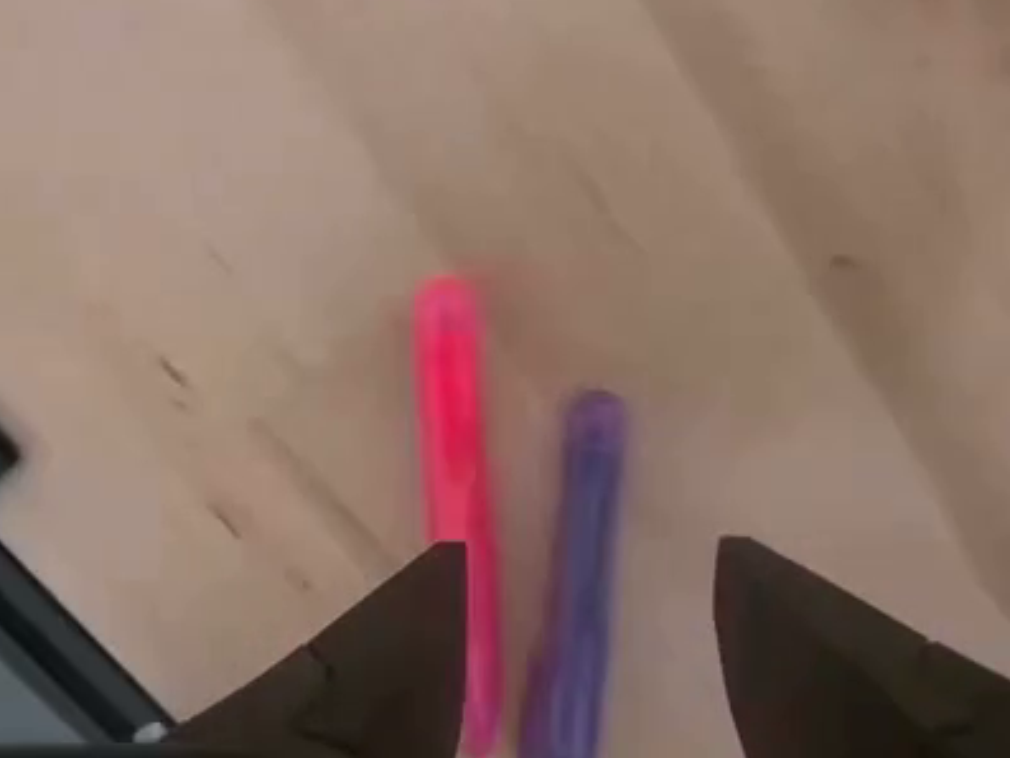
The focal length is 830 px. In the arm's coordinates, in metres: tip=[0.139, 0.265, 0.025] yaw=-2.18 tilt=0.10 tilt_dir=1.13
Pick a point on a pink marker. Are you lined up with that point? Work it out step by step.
Pink marker: at (454, 489)
Spot straight below the gripper: (603, 468)
Gap right in the picture ≈ -0.026 m
Gap up in the picture ≈ -0.003 m
Picture right, in the arm's axes = (cos(yaw), sin(yaw)) = (cos(-2.18), sin(-2.18)) = (-0.572, -0.820)
Picture up, in the arm's axes = (-sin(yaw), cos(yaw)) = (0.820, -0.572)
Move = gap right · picture right + gap up · picture up = -0.026 · (-0.572, -0.820) + (-0.003) · (0.820, -0.572) = (0.012, 0.023) m
Target = tip + move = (0.139, 0.265) + (0.012, 0.023) = (0.151, 0.288) m
Length of the move = √(0.012² + 0.023²) = 0.026 m
Lined up (within 0.02 m)? 0.026 ≥ 0.02, so no
